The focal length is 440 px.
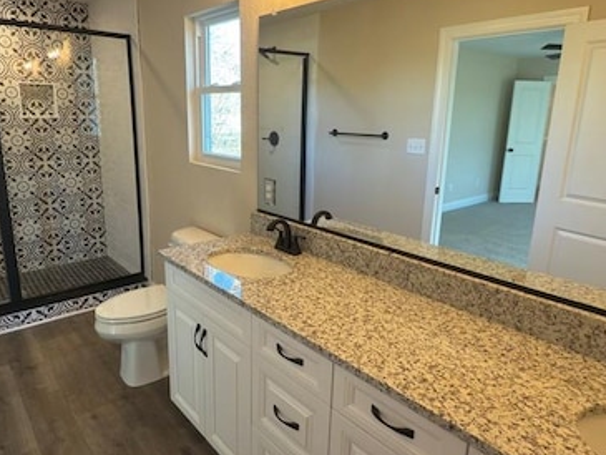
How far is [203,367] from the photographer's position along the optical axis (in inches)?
71.9

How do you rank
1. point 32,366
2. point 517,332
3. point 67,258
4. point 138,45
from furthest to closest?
point 67,258, point 138,45, point 32,366, point 517,332

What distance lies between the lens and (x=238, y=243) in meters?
2.16

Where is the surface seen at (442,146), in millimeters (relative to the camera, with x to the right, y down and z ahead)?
(479, -287, 1597)

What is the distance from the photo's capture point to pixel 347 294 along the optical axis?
5.21 feet

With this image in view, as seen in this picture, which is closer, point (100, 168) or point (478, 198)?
point (478, 198)

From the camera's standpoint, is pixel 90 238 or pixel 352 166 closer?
pixel 352 166

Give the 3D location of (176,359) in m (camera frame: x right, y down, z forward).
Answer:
(-0.61, 0.62, 2.03)

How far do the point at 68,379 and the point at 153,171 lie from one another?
1527 millimetres

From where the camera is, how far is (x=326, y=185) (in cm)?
196

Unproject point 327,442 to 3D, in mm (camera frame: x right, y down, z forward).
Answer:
(62, 617, 1289)

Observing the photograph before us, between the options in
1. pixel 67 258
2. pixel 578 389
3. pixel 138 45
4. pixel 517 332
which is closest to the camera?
pixel 578 389

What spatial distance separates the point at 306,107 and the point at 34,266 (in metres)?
3.00

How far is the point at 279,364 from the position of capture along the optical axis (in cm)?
141

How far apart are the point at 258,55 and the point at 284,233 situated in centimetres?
87

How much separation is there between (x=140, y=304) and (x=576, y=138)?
2093mm

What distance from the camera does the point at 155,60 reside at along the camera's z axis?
9.38 ft

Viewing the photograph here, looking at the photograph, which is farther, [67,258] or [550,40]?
[67,258]

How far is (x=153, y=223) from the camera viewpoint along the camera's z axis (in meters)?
3.33

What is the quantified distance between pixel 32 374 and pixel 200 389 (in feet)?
4.04

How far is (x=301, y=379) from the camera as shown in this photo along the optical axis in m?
1.34

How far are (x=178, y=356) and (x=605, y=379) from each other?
1591 mm

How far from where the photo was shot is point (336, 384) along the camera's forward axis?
1.23 meters
